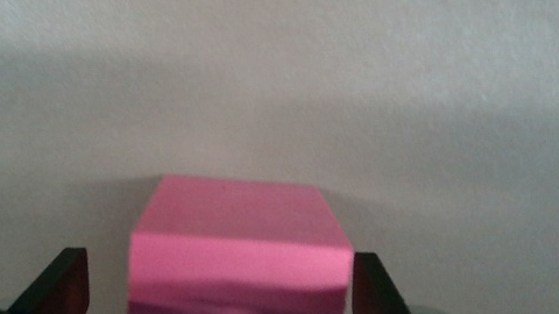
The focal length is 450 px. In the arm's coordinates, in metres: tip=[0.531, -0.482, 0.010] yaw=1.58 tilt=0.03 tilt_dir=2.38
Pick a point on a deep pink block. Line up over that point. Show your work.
Deep pink block: pixel (239, 282)
Spot straight below the gripper: (221, 275)
Gap right in the image ≈ 0.007 m
Gap up in the image ≈ 0.018 m
Image right, in the arm's axes = (cos(yaw), sin(yaw)) = (cos(1.58), sin(1.58)) = (-0.009, 1.000)
Image up, in the arm's axes = (-sin(yaw), cos(yaw)) = (-1.000, -0.009)
Move = gap right · image right + gap up · image up = 0.007 · (-0.009, 1.000) + 0.018 · (-1.000, -0.009) = (-0.018, 0.007) m
Goal = tip + move = (0.531, -0.482) + (-0.018, 0.007) = (0.513, -0.475) m
Distance to move = √((-0.018)² + 0.007²) = 0.019 m
Lined up before the move (within 0.02 m)? 0.019 < 0.02, so yes
